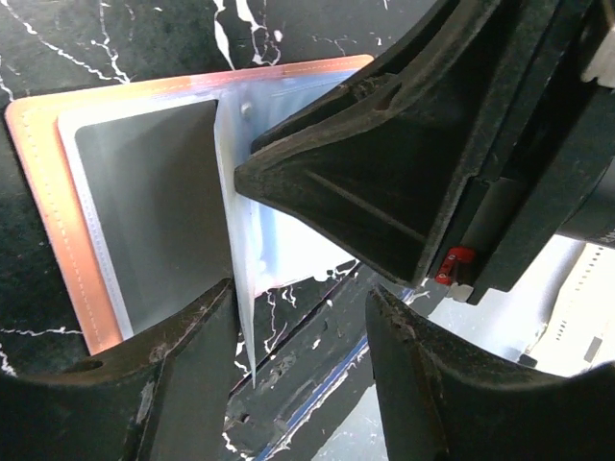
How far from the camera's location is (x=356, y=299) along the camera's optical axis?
0.927 ft

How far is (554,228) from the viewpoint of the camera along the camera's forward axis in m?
0.102

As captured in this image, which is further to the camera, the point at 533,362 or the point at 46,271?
the point at 533,362

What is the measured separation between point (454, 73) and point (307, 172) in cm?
5.9

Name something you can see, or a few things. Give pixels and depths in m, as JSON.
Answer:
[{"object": "upright page", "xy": [237, 241], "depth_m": 0.166}, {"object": "grey card", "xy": [157, 202], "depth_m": 0.157}, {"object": "holder", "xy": [52, 202], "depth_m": 0.127}]

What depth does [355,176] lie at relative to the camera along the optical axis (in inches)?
5.27

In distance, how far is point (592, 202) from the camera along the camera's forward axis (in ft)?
0.333

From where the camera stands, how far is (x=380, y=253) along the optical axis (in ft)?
0.468

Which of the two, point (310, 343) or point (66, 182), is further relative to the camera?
point (310, 343)

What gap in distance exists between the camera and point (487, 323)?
50.9cm

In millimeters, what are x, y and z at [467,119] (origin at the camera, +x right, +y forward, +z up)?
(39, 102, 27)

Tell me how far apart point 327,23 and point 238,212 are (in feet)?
0.310

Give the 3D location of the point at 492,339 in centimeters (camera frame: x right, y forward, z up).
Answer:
(24.7, 55.0, -14.5)

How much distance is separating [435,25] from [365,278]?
0.185m

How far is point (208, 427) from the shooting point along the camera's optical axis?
0.099 metres

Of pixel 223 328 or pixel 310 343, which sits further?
pixel 310 343

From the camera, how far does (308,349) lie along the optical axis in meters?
0.264

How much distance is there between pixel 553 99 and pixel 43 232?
0.149 metres
